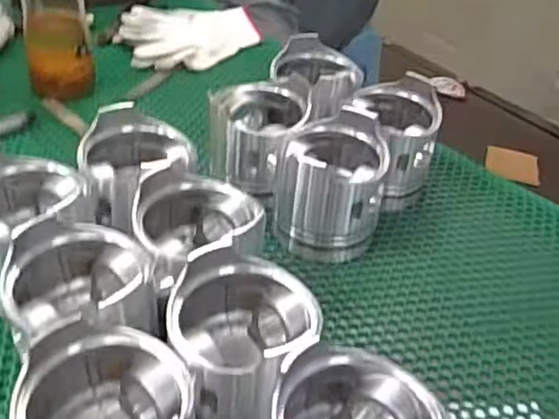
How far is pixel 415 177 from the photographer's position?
26.63 inches

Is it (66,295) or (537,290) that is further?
(537,290)

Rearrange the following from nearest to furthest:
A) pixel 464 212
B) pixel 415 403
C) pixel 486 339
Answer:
pixel 415 403 → pixel 486 339 → pixel 464 212

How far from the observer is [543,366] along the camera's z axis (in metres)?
0.531

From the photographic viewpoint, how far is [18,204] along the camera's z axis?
1.830 ft

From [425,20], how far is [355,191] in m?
2.046

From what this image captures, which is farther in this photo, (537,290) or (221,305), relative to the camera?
(537,290)

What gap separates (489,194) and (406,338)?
24.2cm

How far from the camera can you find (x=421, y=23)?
2.458m

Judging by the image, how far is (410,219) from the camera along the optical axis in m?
0.667

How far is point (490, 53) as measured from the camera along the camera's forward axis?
2217mm

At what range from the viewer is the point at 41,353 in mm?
381

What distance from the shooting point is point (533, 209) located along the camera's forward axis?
0.696 metres

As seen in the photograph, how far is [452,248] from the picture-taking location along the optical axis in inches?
25.14

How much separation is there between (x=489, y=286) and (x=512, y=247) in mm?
66

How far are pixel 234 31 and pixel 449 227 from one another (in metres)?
0.462

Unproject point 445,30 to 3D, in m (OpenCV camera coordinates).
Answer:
(0.613, -0.658, 2.382)

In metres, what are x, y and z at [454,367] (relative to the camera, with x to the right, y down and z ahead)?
(0.143, 0.129, 0.524)

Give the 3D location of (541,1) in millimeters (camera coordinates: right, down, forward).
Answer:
(803, -637, 1985)

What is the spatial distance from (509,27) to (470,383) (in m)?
1.869

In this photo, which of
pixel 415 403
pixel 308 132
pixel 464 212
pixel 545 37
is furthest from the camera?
pixel 545 37

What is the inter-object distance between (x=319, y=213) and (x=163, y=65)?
1.264 ft

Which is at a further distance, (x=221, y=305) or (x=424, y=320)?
(x=424, y=320)
